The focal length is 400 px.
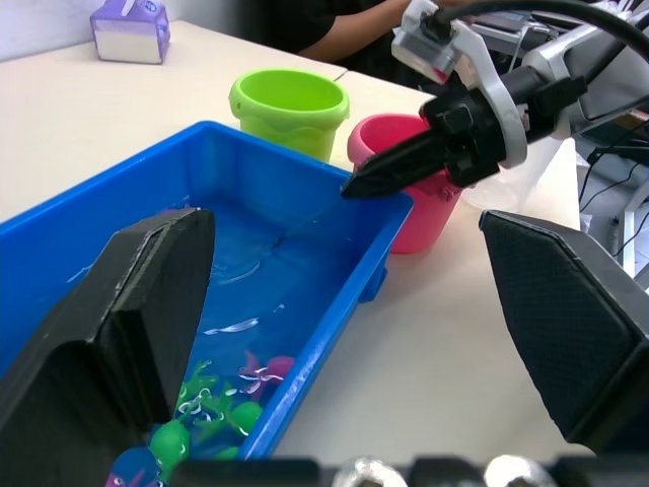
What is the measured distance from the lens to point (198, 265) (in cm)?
8.5

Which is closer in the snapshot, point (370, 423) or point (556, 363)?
point (556, 363)

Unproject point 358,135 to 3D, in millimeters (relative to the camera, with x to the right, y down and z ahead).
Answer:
(31, -92, 335)

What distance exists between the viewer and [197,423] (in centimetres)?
20.4

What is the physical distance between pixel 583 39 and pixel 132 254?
0.28 meters

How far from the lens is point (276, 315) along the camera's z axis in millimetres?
275

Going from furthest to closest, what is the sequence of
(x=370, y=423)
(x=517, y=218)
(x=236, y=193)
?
(x=236, y=193) → (x=370, y=423) → (x=517, y=218)

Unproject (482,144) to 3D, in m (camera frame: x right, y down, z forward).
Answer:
(0.093, -0.058, 0.230)

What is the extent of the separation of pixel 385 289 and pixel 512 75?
17.1 centimetres

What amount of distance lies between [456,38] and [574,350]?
0.666ft

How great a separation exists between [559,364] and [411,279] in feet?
0.85

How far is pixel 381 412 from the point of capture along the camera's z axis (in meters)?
0.24

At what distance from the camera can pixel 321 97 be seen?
1.412 feet

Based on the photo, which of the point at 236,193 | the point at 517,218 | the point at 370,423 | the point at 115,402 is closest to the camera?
the point at 115,402

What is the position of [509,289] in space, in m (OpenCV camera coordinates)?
(0.041, 0.010, 0.087)

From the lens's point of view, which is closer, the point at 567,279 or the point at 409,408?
the point at 567,279

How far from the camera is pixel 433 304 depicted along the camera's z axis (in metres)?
0.31

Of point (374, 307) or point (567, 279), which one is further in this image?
point (374, 307)

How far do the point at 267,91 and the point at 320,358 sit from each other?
32.6 centimetres

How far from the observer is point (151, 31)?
2.024 feet

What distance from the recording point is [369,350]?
272 mm

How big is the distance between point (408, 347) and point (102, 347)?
0.25 m

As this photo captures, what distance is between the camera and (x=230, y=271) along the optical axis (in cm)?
29.9
